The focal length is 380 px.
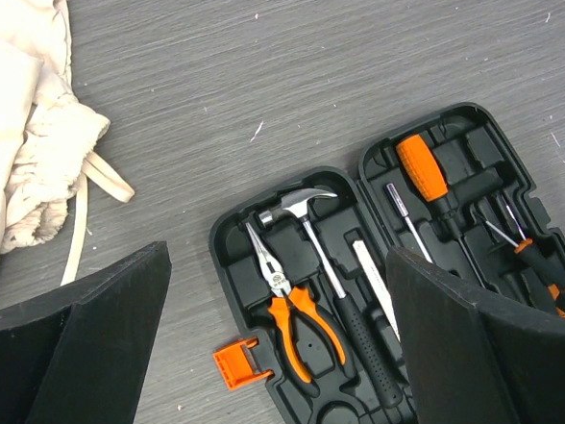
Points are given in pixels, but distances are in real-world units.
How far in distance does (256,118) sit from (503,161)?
24.2 centimetres

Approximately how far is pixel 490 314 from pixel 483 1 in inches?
17.53

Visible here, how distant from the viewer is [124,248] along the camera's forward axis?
13.92 inches

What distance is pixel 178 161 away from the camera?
36.5 centimetres

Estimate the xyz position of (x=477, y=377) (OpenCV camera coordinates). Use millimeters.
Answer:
(42, 36, 80)

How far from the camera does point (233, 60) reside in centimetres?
38.0

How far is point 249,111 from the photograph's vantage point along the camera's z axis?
0.375 metres

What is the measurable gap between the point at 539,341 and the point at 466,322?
0.024 metres

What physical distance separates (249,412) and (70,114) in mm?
312

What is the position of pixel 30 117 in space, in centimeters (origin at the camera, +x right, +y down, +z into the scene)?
(-21.8, -8.1, 32.1)

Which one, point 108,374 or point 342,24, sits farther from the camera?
point 342,24

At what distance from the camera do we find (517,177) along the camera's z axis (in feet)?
1.155

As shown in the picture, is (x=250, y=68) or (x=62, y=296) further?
(x=250, y=68)

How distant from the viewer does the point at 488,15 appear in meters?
0.401

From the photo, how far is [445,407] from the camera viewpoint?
3.75 inches

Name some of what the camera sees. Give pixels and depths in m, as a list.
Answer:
- orange latch (239,365): 0.337 m
- large orange screwdriver (427,168): 0.345 m

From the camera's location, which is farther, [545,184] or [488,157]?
[545,184]

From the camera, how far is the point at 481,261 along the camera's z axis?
34.5 cm
